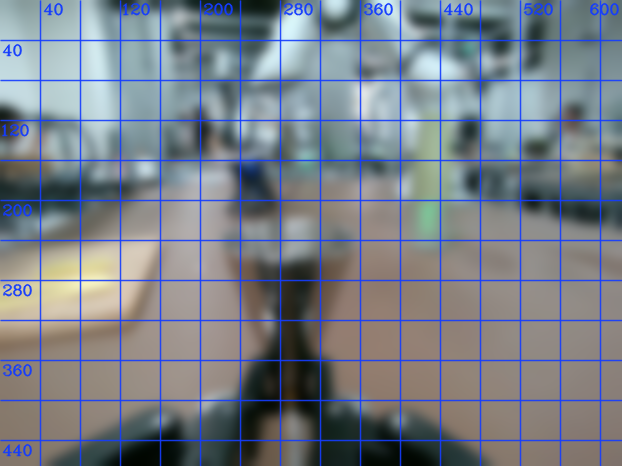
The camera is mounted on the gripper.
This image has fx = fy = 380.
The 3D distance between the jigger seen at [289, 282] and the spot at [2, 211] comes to 1.172 meters.
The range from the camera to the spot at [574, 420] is 0.264 meters.
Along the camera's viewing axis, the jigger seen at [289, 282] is 0.116 meters out.
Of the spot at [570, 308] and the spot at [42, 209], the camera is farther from the spot at [42, 209].
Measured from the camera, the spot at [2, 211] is 0.968 meters away.
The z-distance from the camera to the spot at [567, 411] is 0.274 meters.
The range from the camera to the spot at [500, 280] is 0.525 meters.
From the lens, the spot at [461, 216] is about 0.930 meters away.
